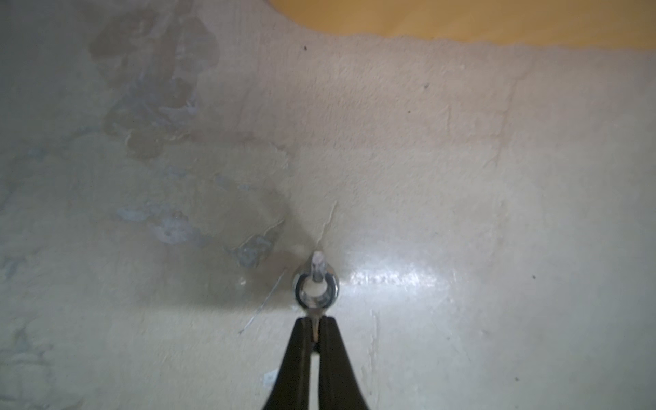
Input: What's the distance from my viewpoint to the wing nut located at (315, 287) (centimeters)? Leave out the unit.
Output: 10.6
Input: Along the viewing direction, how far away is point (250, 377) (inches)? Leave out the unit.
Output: 4.5
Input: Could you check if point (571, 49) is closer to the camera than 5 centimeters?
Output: No
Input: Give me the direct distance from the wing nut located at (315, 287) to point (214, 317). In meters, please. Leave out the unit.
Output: 0.049
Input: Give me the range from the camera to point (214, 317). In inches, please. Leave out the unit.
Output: 4.2
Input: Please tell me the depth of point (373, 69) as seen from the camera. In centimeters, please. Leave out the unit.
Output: 9.5
